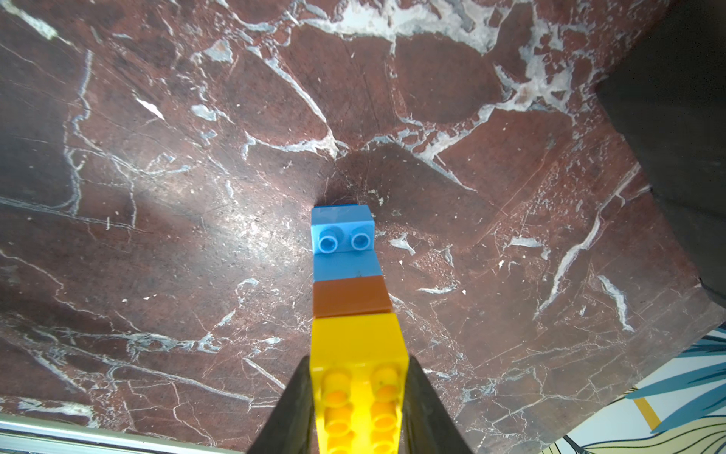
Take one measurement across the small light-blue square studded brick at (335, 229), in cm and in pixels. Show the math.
True size ≈ 3.1 cm
Endpoints: (310, 231), (374, 227)
Size in pixels = √((374 - 310)² + (231 - 227)²) = 64 px
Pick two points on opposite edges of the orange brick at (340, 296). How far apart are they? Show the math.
True size ≈ 3.0 cm
Endpoints: (313, 299), (387, 293)
Size in pixels = √((387 - 313)² + (299 - 293)²) = 74 px
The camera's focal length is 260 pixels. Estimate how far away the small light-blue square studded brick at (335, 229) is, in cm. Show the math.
Depth = focal length · true size / size in pixels = 260 · 3.1 / 64 = 12.6 cm
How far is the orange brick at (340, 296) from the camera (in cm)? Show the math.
Depth = focal length · true size / size in pixels = 260 · 3.0 / 74 = 10.5 cm
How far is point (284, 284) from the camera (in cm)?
20.6
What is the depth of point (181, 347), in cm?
21.7
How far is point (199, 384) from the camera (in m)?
0.24
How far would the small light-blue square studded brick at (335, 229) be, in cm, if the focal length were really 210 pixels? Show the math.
Depth = focal length · true size / size in pixels = 210 · 3.1 / 64 = 10.2 cm
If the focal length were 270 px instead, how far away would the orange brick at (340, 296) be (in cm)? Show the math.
Depth = focal length · true size / size in pixels = 270 · 3.0 / 74 = 10.9 cm
